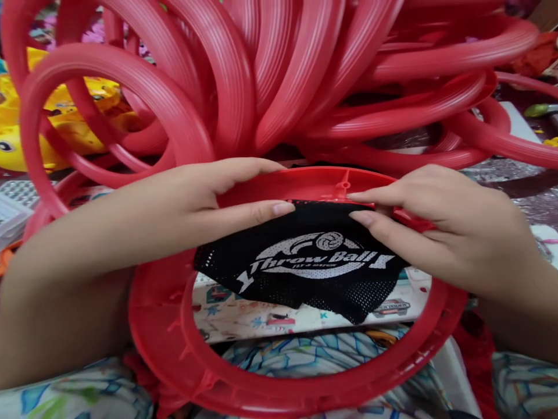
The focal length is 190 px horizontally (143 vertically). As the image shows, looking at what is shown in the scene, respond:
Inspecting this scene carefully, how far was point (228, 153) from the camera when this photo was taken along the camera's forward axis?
225mm

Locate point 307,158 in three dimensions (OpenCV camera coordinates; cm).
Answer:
(4.8, -11.1, 30.6)

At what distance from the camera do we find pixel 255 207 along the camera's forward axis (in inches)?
4.97

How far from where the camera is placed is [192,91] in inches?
7.95

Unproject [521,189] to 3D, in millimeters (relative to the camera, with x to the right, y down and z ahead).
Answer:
(354, -39, 221)

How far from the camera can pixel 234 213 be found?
0.117 m

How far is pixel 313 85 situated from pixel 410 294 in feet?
0.995

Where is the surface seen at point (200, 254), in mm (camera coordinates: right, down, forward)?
(-56, 43, 148)

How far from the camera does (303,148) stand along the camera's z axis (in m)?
0.304

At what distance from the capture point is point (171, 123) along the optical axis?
20.8 centimetres

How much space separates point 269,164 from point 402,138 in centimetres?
29.0

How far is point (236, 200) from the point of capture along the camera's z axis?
14.9cm

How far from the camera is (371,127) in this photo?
196 mm

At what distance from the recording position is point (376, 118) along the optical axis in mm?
193
